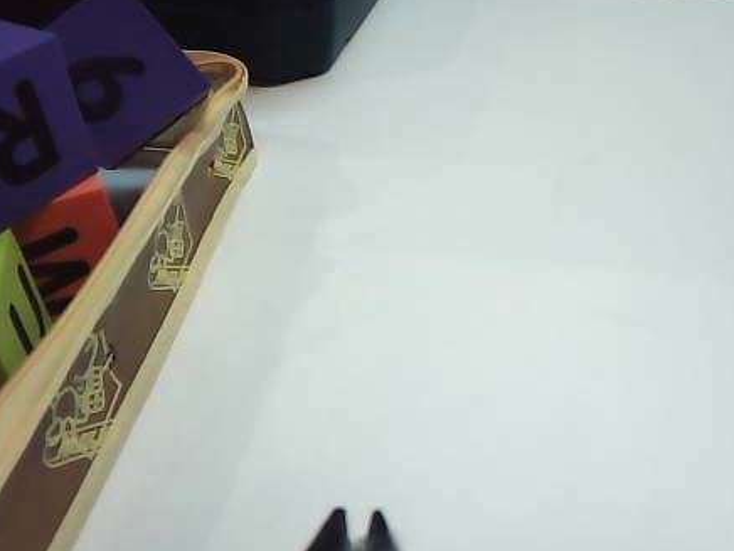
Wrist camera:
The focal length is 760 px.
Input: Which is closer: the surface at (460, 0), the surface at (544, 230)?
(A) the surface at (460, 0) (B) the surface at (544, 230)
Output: (B)
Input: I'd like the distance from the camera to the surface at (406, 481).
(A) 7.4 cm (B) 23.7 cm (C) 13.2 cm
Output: (B)
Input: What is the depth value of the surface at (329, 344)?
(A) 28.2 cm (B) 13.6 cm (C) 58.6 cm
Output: (A)
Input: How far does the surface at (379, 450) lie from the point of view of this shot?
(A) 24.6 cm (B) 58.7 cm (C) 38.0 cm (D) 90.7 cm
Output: (A)
